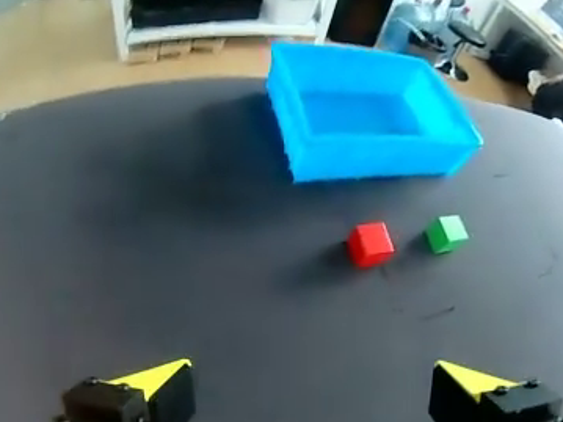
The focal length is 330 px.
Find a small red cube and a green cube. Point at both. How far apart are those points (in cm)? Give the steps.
Small red cube: at (370, 247), depth ≈ 28.8 cm
Green cube: at (447, 231), depth ≈ 31.7 cm
Offset in the image plane ≈ 8.8 cm
Depth offset = 31.7 − 28.8 = 2.9 cm
Straight-line distance = √(offset in the image plane² + depth offset²) = √(8.8² + 2.9²) = 9.3 cm
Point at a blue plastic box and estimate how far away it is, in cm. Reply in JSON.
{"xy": [361, 113], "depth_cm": 40.6}
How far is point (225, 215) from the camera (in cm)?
30.2
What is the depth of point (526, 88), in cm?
225.8
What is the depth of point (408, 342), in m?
0.286
